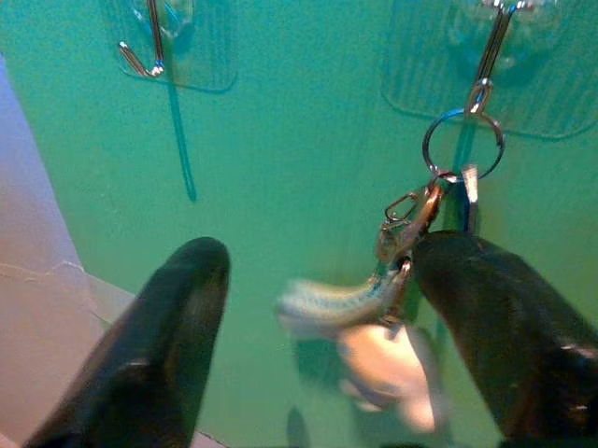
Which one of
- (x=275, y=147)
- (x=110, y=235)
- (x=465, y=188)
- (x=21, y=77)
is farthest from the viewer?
(x=110, y=235)

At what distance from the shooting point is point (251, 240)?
0.154 meters

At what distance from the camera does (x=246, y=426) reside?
234 millimetres

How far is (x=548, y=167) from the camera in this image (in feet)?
0.310

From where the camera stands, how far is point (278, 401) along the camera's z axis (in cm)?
20.4

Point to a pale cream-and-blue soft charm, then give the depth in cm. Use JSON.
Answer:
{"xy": [374, 340], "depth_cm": 12.4}

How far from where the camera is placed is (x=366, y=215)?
0.123 metres

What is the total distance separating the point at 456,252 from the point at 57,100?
17.9 cm

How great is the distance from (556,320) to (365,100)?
72 millimetres

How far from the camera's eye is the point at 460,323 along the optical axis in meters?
0.083

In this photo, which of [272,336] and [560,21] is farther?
[272,336]

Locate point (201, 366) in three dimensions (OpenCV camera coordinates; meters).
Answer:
(-0.020, 0.030, 0.077)

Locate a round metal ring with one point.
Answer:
(463,142)

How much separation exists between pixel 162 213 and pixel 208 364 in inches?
4.17

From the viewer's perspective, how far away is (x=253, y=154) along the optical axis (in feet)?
0.440

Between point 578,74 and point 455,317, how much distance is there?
0.198 ft

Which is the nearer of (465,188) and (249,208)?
(465,188)

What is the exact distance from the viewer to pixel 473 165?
0.329ft

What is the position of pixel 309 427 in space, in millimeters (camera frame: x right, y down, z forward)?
(6, 111, 202)
